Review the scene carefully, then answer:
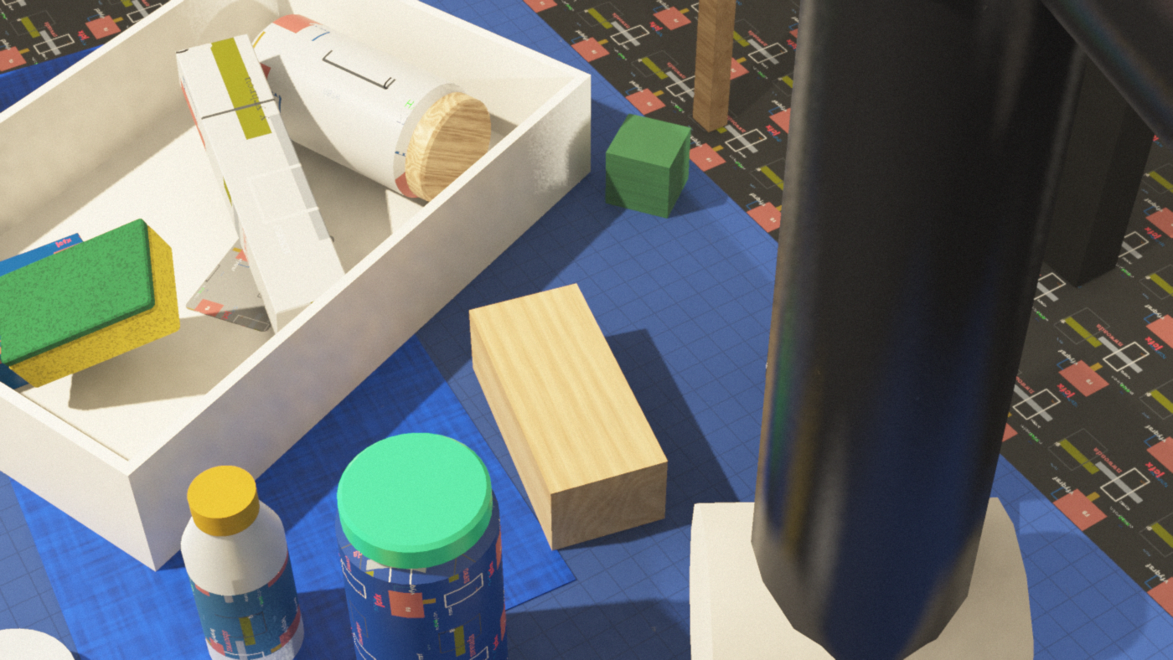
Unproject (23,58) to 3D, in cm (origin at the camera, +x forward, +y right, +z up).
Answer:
(272.2, -88.2, 42.6)

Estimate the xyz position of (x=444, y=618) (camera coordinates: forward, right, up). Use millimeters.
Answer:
(737, -60, -122)

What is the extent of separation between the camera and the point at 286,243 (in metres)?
0.971

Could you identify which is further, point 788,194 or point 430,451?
point 430,451

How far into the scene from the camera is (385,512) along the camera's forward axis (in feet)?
2.355

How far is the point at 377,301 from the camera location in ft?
3.097

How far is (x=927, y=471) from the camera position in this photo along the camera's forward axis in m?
0.536

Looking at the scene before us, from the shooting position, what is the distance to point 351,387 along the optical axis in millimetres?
959

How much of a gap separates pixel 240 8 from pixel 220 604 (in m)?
0.491

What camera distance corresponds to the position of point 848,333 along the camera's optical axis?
507 millimetres

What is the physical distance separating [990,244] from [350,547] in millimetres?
344

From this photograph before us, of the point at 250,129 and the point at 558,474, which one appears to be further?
the point at 250,129

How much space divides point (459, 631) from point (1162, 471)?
1.578m

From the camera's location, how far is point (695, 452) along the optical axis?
931mm

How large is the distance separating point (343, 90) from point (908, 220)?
0.621m

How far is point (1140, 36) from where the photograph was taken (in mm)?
386
